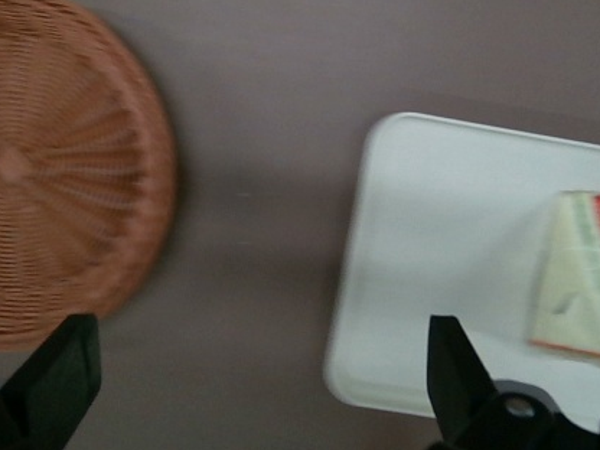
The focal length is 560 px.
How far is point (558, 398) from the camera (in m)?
0.500
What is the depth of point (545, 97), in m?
0.476
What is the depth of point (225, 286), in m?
0.494
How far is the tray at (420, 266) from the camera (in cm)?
50.1
